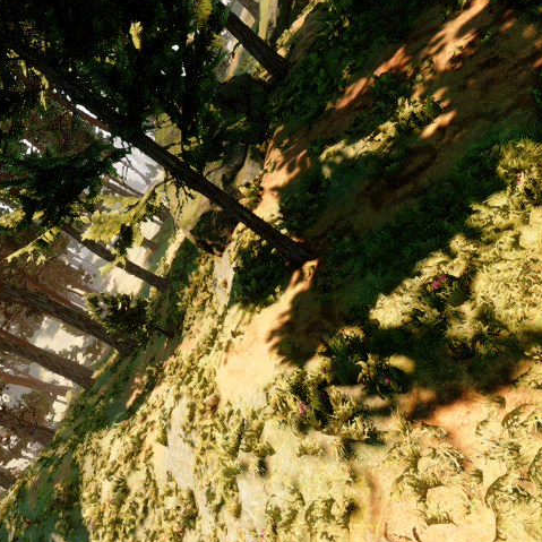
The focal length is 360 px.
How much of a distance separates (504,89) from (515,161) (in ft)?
5.17

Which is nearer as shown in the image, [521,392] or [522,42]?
[521,392]

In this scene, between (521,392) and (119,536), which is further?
(119,536)

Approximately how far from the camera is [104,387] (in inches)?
746

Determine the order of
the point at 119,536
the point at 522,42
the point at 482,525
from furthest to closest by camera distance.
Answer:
the point at 119,536 > the point at 522,42 > the point at 482,525

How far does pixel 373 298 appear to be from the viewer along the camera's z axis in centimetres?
516

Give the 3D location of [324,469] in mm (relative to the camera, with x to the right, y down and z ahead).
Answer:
(523, 1989, 3663)

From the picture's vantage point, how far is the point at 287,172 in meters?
8.65

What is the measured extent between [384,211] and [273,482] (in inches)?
173

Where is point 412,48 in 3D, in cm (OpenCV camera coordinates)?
(279, -444, 749)

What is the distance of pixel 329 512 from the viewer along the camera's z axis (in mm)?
3424

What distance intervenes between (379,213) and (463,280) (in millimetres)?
2306

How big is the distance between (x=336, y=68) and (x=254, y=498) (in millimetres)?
9612

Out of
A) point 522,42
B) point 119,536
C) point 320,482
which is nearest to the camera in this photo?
point 320,482

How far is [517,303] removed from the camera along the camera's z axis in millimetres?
3624

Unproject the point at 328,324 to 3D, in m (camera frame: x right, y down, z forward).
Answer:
(0.87, 0.82, 5.64)

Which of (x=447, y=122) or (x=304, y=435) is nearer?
(x=304, y=435)

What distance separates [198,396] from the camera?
7.47 meters

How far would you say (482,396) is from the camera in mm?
3384

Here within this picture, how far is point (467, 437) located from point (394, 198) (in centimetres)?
391

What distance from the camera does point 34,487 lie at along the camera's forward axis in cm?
1459

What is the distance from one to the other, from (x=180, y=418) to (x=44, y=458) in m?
12.3

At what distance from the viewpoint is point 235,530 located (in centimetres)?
547
